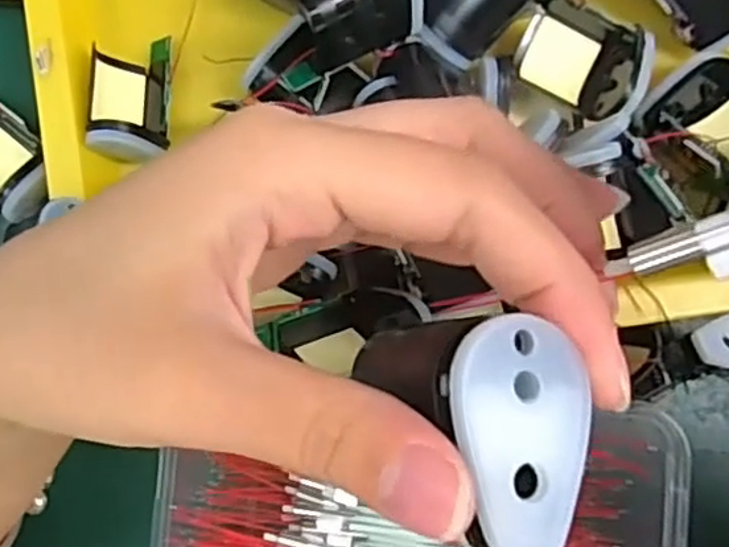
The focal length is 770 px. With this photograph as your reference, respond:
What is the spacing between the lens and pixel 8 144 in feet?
1.001

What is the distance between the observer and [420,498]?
0.381ft

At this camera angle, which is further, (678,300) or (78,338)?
(678,300)

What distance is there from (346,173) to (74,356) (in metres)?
0.056

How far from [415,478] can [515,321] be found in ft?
0.093

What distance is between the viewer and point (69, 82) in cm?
28.0

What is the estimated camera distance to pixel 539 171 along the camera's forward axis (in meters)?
0.151

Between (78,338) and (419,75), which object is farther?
(419,75)

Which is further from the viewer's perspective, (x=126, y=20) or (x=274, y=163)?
(x=126, y=20)

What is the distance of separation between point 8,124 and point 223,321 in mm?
217

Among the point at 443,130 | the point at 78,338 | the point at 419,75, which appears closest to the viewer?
the point at 78,338

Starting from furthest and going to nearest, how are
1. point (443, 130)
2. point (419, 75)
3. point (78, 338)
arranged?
point (419, 75) → point (443, 130) → point (78, 338)

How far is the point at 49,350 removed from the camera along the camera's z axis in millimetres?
127

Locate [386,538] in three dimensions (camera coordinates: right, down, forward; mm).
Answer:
(6, 92, 273)

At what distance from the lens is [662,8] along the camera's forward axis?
0.308 meters

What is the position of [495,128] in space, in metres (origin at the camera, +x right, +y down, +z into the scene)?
(0.024, -0.027, 0.153)

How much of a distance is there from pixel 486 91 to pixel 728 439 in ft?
0.521

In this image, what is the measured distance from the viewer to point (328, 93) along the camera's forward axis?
29.6 cm

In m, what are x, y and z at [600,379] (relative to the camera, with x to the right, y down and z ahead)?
(0.035, 0.016, 0.128)

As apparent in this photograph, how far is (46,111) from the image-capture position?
278 millimetres

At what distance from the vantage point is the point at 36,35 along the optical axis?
28.0 centimetres

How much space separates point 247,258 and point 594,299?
5.6cm
